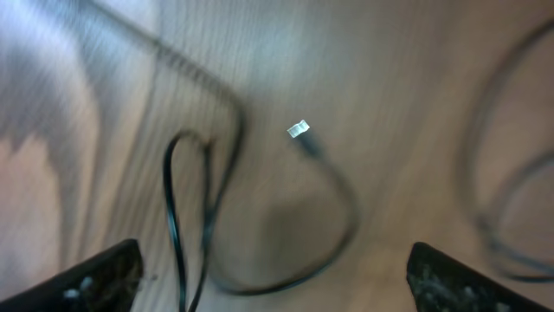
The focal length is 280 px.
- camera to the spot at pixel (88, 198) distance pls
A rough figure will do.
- 18 centimeters
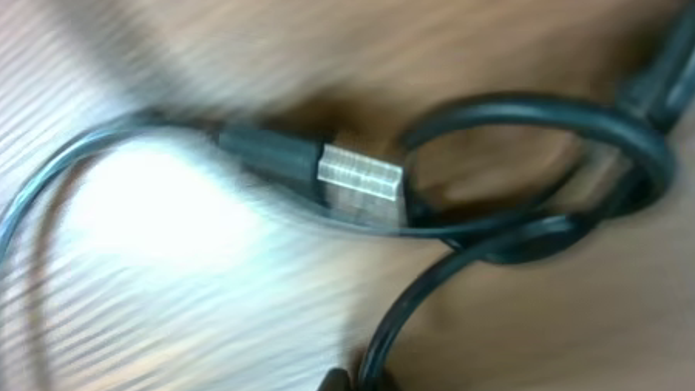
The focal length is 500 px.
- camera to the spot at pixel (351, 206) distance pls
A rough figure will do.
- 9 centimeters
